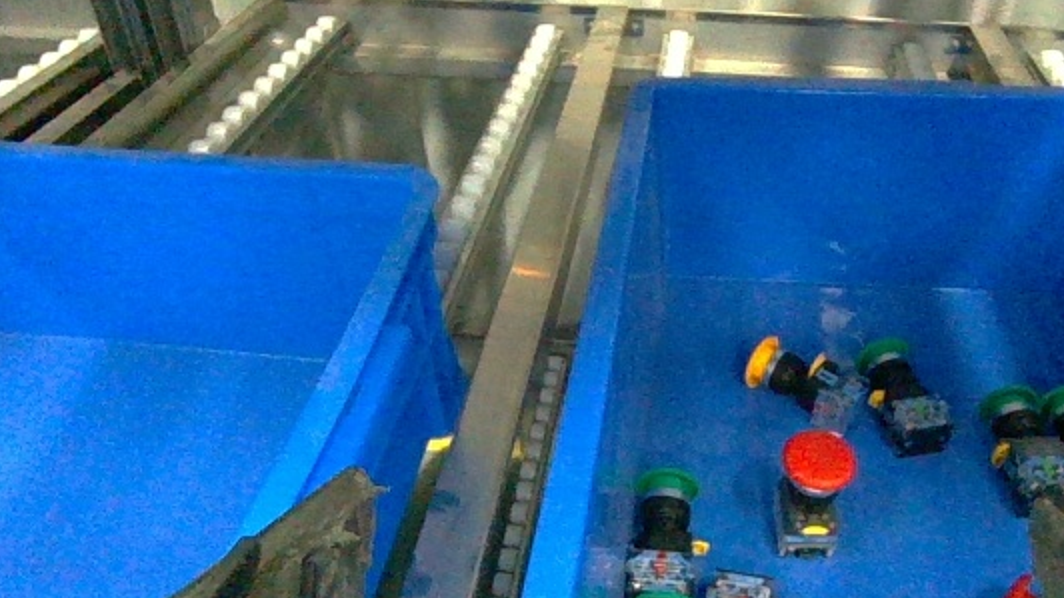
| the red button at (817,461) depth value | 45 cm |
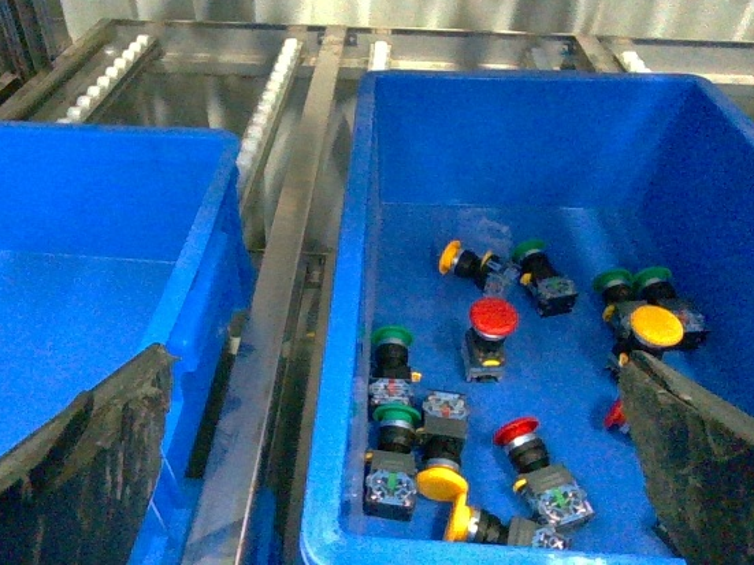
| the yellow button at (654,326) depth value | 47 cm |
